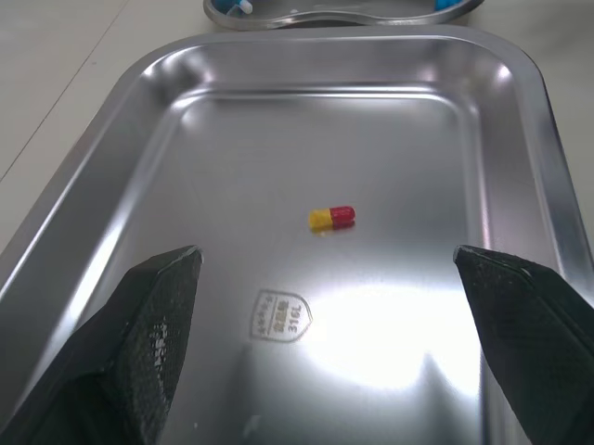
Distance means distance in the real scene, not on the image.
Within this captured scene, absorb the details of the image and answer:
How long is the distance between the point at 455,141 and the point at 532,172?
0.05 metres

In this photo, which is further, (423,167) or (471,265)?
(423,167)

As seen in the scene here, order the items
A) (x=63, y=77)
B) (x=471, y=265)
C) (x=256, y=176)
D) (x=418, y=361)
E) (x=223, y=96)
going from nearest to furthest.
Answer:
1. (x=471, y=265)
2. (x=418, y=361)
3. (x=256, y=176)
4. (x=223, y=96)
5. (x=63, y=77)

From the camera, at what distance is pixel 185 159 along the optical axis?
19.7cm

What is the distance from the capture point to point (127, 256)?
0.557ft

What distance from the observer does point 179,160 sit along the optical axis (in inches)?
7.79

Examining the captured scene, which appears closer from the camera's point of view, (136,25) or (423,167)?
(423,167)

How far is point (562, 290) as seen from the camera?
0.220 ft

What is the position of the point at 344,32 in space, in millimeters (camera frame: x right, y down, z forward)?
(24, -100, 193)

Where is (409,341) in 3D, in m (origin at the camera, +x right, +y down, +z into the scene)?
(0.039, 0.042, 0.129)

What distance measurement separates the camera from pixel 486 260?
8.5 cm

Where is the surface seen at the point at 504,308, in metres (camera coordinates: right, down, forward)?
(0.044, 0.018, 0.078)

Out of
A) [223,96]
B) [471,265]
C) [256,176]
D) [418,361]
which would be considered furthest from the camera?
[223,96]

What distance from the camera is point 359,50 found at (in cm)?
19.3

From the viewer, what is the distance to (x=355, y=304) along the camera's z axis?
0.14 metres

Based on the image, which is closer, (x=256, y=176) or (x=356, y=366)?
(x=356, y=366)

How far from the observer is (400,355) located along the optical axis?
0.13 meters

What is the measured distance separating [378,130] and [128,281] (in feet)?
0.49

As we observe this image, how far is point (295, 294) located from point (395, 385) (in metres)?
0.05

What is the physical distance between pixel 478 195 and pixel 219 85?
0.531 feet

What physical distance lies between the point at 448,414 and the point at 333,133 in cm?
13.4

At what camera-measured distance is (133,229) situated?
178mm

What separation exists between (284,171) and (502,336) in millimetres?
125
